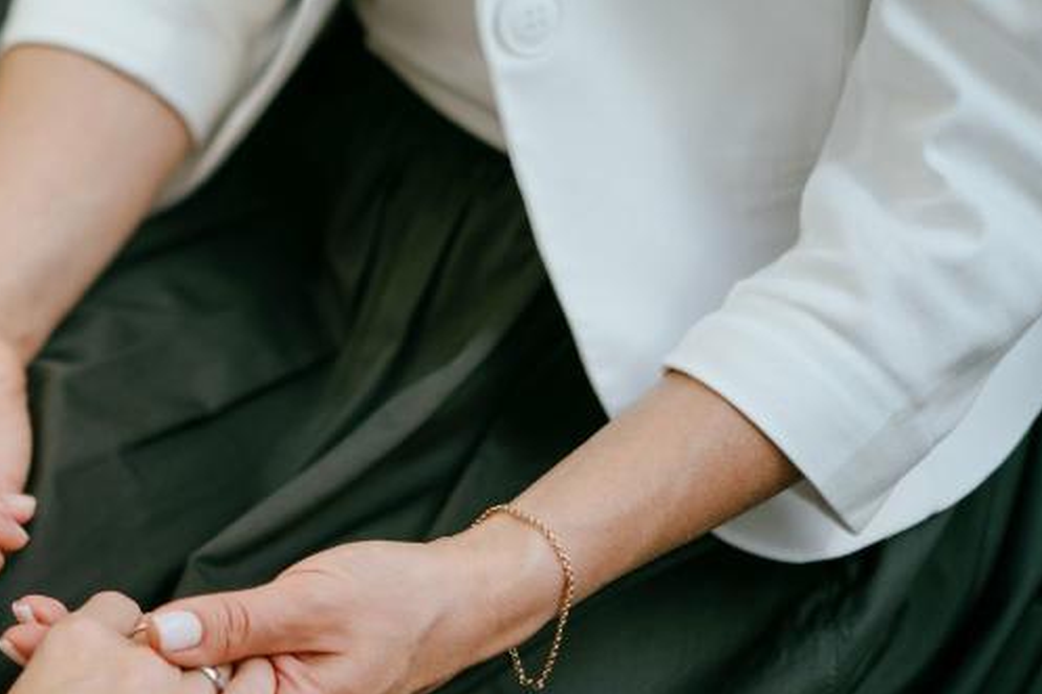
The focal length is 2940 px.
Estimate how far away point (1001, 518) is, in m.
1.082
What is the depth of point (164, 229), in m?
1.251
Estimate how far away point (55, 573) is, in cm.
108.5
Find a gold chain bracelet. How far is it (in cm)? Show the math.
Pixel: (562, 596)
Opposite edges: (527, 512), (544, 690)
Size in the image = sqrt((544 - 527)^2 + (690 - 512)^2) = 179 px
Physical size: about 6.3 cm
Depth = focal length * physical size / size in the image = 2940 * 6.3 / 179 = 103.5 cm
